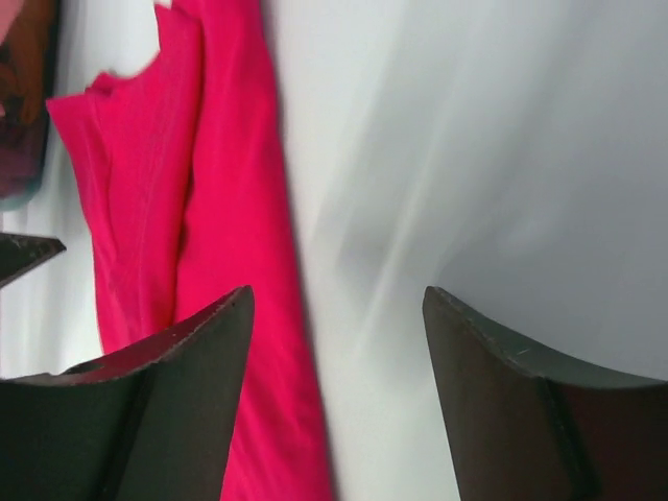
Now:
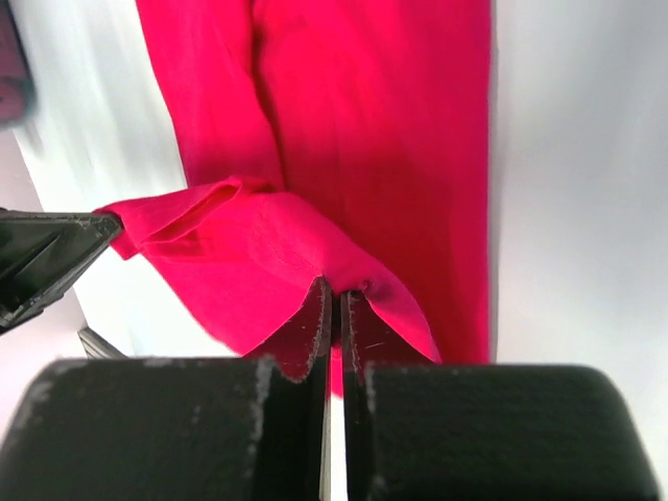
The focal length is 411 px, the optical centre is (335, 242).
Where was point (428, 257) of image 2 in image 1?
out of view
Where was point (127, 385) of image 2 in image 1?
on the gripper
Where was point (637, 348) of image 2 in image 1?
out of view
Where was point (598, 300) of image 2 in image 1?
out of view
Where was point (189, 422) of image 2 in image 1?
on the gripper
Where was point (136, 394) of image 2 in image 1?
on the gripper
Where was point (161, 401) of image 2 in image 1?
on the gripper
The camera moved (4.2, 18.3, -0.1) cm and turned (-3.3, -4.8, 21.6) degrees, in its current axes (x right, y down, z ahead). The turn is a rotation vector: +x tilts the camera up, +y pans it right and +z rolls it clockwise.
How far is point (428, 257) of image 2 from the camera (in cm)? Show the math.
In image 1: out of view, so can't triangulate
Estimated depth ≈ 21.2 cm
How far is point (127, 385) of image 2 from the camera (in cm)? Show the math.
In image 1: it moves with the camera, so can't triangulate
Estimated depth ≈ 3.9 cm
